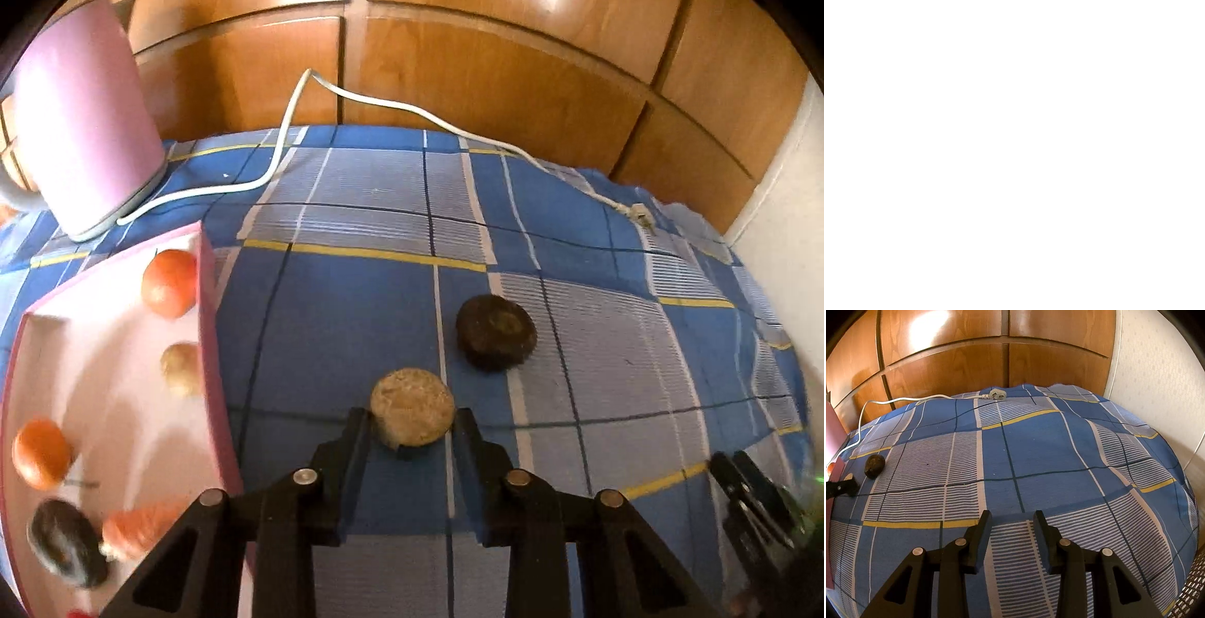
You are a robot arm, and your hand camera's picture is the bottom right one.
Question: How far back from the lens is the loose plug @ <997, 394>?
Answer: 277 millimeters

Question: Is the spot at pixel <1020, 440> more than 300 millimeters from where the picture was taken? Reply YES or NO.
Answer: NO

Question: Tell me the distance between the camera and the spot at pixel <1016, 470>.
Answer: 163 millimeters

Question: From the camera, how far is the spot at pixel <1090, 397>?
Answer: 342 millimeters

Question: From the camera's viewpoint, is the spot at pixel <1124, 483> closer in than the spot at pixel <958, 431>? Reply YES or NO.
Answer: YES

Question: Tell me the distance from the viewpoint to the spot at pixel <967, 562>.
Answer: 63 millimeters

